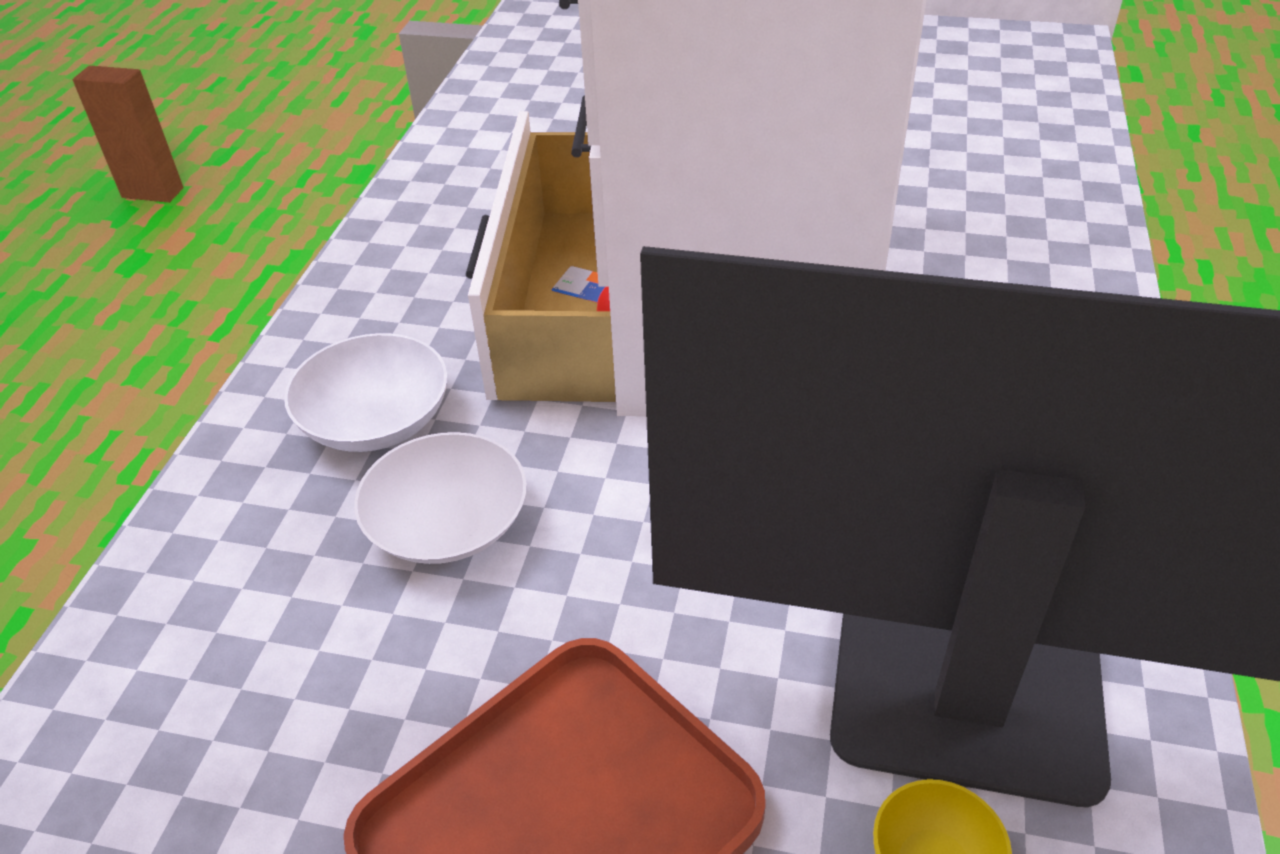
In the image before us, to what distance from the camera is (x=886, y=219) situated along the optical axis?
100.4cm

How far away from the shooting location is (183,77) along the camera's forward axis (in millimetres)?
3808

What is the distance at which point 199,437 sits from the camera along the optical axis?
46.97 inches

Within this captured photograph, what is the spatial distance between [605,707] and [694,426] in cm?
29.4

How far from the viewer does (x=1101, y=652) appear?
85.1 centimetres

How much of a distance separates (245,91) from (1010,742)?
3.547 m

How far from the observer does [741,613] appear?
100.4cm

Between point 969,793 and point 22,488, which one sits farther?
point 22,488

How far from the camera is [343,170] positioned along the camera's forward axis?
333.2cm

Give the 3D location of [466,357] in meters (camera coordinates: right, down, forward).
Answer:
(-0.201, -0.080, 1.275)

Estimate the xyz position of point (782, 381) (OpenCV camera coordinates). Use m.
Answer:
(0.094, -0.030, 0.730)

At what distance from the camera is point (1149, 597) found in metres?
0.797

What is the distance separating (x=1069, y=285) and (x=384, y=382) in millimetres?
822

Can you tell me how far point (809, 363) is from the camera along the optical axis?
0.715m

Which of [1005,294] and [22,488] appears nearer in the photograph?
[1005,294]

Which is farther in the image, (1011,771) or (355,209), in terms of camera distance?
(355,209)

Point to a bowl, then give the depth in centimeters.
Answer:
[440, 497], 111.3 centimeters

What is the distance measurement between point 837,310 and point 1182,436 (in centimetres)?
23.2
